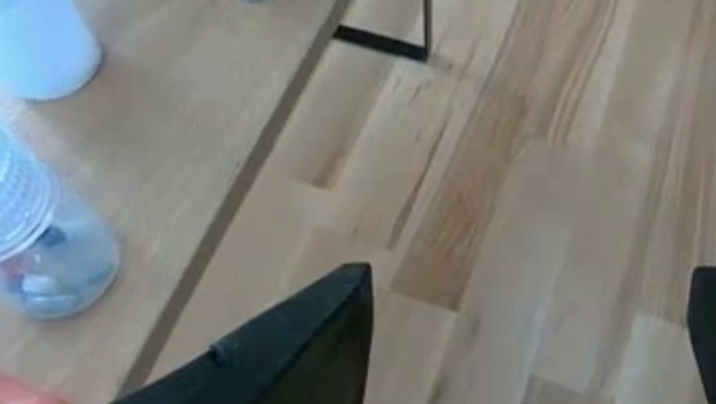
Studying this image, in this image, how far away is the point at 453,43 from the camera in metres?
0.442

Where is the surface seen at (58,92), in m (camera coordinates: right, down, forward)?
(-0.101, -0.038, 0.257)

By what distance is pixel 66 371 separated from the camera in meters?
0.214

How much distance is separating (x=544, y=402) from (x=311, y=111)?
0.218 metres

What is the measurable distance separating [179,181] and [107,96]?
46mm

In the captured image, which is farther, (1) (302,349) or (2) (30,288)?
(2) (30,288)

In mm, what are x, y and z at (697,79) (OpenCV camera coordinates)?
(216, -78, 407)

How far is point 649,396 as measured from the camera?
0.324 metres

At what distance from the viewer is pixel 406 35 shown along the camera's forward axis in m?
0.450

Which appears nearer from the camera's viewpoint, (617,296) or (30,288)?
(30,288)

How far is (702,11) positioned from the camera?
43.2 centimetres

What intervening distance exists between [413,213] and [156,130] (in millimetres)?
173

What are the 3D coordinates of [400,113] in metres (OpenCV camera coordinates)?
(0.027, -0.054, 0.421)

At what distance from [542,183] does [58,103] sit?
24.5 centimetres

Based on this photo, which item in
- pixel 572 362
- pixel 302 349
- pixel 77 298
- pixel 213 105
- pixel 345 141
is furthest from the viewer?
pixel 345 141

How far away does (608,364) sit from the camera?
1.097ft

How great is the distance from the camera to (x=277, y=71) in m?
0.256

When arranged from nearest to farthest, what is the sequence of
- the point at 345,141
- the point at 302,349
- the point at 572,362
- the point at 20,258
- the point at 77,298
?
the point at 302,349 → the point at 20,258 → the point at 77,298 → the point at 572,362 → the point at 345,141

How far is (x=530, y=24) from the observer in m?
0.443

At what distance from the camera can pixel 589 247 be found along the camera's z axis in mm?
365

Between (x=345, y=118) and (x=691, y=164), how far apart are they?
210 millimetres

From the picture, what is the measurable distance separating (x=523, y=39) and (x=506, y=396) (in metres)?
0.230

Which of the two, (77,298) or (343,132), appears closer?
(77,298)
